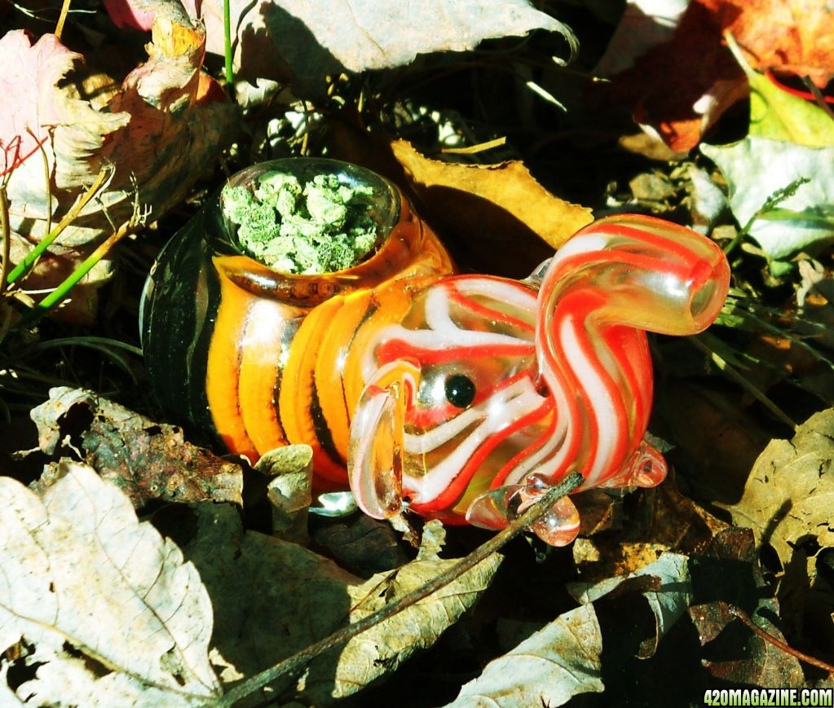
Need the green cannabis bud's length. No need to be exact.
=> 1 inch
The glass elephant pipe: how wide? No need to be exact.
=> 2 inches
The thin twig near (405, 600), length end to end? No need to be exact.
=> 3 inches
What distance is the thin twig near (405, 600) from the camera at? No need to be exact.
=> 10 inches
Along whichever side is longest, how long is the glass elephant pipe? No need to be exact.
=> 4 inches
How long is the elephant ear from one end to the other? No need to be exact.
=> 1 inch
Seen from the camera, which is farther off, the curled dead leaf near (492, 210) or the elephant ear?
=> The curled dead leaf
